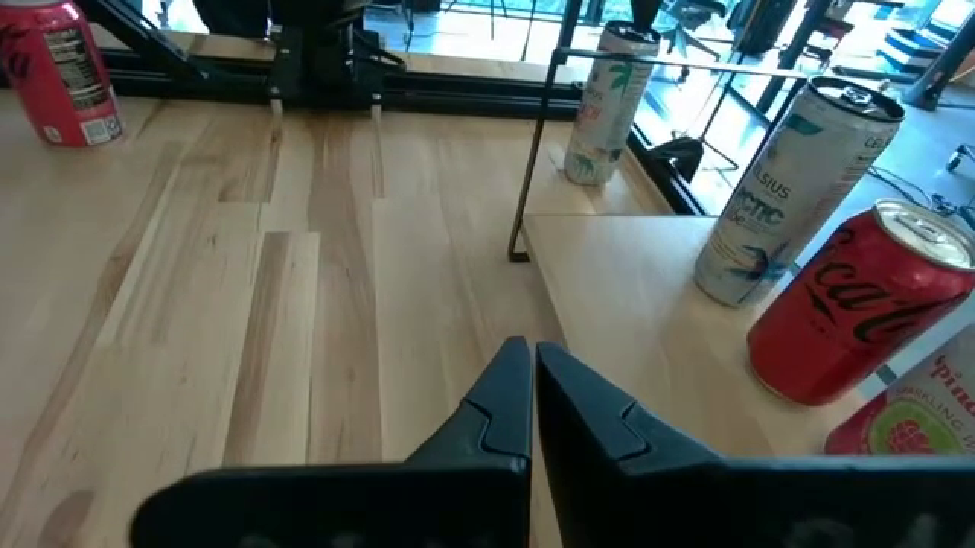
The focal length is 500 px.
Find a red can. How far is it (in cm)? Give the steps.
Pixel: (888, 276)
Edges: (820, 250), (896, 347)
Size in pixels = sqrt((896 - 820)^2 + (347 - 250)^2) = 123 px
Actual size ≈ 6.3 cm
Distance = focal length * actual size / size in pixels = 500 * 6.3 / 123 = 25.6 cm
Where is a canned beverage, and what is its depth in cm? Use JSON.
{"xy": [617, 76], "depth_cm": 45.9}
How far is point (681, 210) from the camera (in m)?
0.526
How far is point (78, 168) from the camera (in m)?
0.427
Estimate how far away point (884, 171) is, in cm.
278.8
